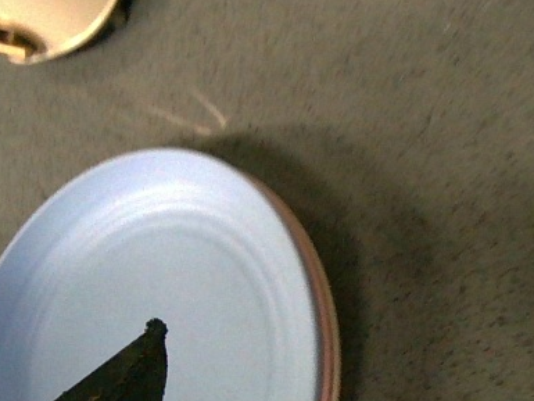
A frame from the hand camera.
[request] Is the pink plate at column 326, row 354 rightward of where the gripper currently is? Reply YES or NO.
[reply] NO
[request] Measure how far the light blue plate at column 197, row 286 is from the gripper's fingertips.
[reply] 201 millimetres
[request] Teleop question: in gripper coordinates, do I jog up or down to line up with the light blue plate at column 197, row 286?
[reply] down
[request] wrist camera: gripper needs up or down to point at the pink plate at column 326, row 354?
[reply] down
